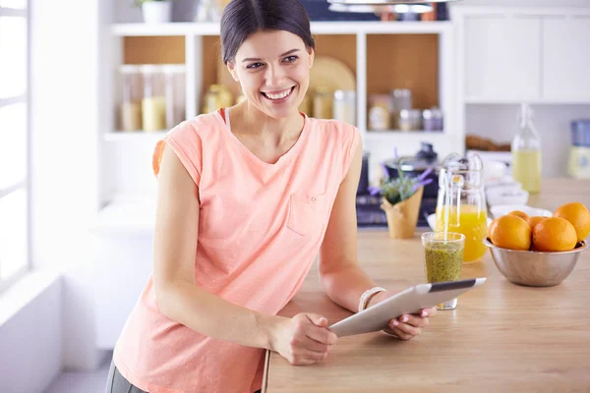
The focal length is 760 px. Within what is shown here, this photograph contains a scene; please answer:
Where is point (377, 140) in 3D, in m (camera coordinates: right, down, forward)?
(0.48, -0.32, 4.41)

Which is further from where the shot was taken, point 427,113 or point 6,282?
point 427,113

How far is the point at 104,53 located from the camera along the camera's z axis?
4074 mm

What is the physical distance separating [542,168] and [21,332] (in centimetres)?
314

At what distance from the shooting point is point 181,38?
4469 mm

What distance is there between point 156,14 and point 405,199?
2.44m

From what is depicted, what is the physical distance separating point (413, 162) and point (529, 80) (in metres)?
1.85

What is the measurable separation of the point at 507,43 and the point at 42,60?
246 centimetres

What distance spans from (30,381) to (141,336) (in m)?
2.02

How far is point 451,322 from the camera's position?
1.41 metres

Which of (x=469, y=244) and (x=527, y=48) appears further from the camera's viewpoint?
(x=527, y=48)

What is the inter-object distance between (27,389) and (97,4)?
193cm

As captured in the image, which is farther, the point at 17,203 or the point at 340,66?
the point at 340,66

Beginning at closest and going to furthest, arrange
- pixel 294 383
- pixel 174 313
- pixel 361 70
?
pixel 294 383 → pixel 174 313 → pixel 361 70

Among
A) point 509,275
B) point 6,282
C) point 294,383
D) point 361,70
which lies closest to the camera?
point 294,383

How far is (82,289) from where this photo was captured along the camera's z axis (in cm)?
373

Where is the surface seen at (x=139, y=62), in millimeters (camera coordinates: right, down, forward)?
(-920, -793, 4469)

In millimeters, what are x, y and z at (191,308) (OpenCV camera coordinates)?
(-185, 200, 1347)

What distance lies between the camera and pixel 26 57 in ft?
11.6

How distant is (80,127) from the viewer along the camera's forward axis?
12.2 ft

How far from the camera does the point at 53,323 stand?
3.59 metres

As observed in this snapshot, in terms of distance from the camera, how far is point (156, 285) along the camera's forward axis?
55.4 inches

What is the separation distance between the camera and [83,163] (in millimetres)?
3723
